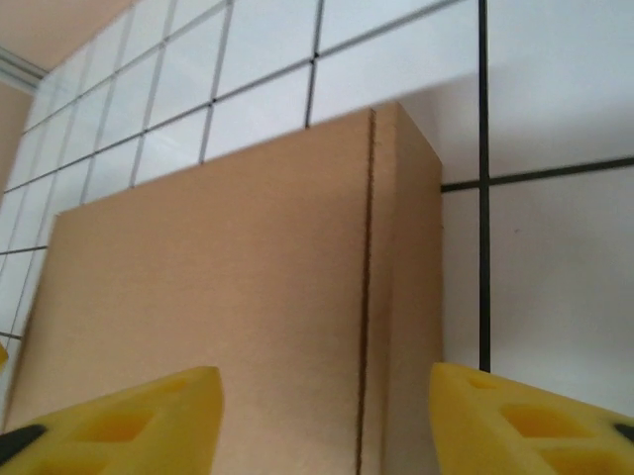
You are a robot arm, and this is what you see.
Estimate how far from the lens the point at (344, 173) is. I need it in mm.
About 139mm from the camera.
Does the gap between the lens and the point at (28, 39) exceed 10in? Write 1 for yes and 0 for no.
1
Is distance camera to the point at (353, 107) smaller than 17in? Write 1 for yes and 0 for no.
1
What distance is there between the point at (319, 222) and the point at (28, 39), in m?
Estimated: 0.719m.
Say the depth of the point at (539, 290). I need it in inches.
The depth is 5.4in.
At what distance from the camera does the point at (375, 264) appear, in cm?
Its depth is about 12.5cm.
